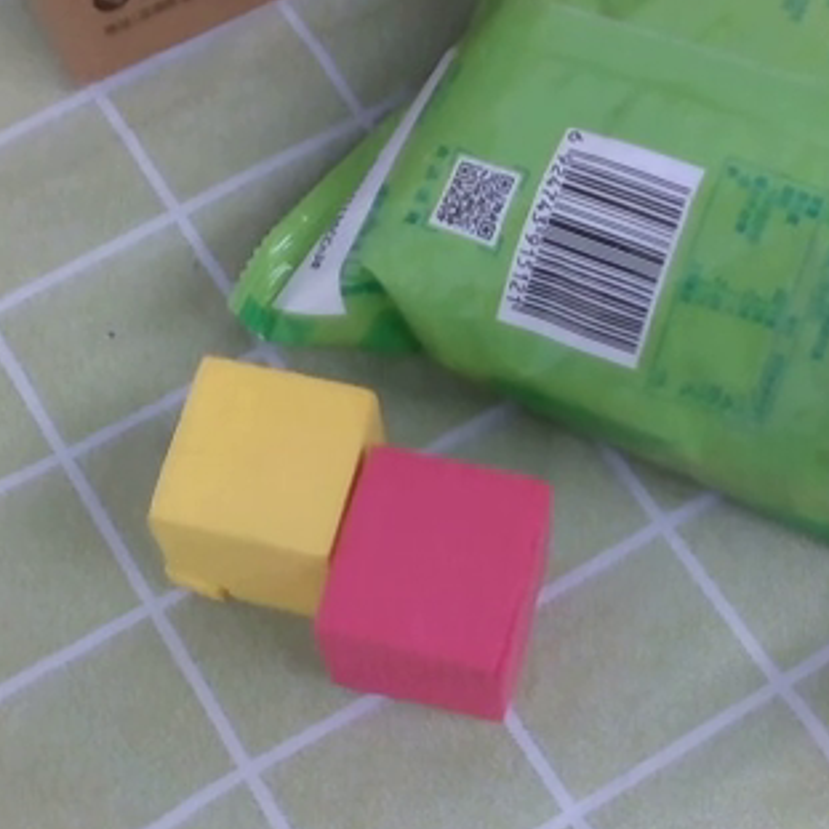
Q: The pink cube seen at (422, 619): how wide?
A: 3.8 cm
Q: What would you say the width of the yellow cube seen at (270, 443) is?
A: 3.6 cm
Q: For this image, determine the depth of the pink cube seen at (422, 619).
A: 29.3 cm
